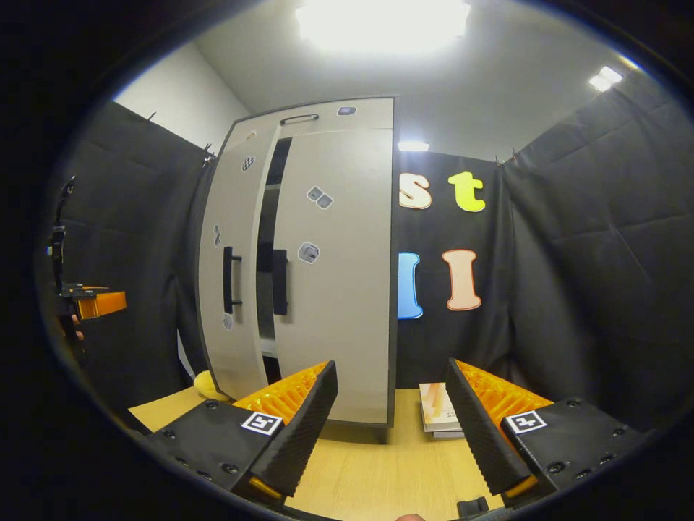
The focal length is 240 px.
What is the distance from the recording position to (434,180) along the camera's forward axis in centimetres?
106.2

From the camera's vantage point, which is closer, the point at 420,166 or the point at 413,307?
the point at 413,307

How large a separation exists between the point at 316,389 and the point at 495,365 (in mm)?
1147

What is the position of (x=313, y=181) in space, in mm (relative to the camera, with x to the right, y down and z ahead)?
(-84, -204, 502)

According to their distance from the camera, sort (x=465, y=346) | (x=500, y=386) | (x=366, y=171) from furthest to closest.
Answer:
1. (x=465, y=346)
2. (x=366, y=171)
3. (x=500, y=386)

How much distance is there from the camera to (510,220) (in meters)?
0.939

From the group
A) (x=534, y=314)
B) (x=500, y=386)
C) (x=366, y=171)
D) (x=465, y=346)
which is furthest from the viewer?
(x=465, y=346)

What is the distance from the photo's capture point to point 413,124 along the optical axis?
1239 mm

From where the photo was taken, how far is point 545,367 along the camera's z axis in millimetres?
570

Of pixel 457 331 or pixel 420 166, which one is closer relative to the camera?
pixel 457 331

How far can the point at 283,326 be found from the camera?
19.54 inches

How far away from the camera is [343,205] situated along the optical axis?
0.484 m

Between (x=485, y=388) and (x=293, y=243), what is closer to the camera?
(x=485, y=388)

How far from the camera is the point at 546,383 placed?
21.02 inches

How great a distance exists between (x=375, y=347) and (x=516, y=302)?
2.709 feet

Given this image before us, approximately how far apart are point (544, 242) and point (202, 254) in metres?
1.237

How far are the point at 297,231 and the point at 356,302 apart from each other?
8.52 inches

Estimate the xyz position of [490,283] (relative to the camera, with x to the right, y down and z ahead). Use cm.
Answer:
(67.9, 12.4, 93.7)

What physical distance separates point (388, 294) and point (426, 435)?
569 millimetres

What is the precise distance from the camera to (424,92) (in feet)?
4.075

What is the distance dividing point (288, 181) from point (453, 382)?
0.544m

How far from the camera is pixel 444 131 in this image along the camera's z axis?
121.3cm

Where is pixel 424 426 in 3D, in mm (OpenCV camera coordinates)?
(197, 555, 477)
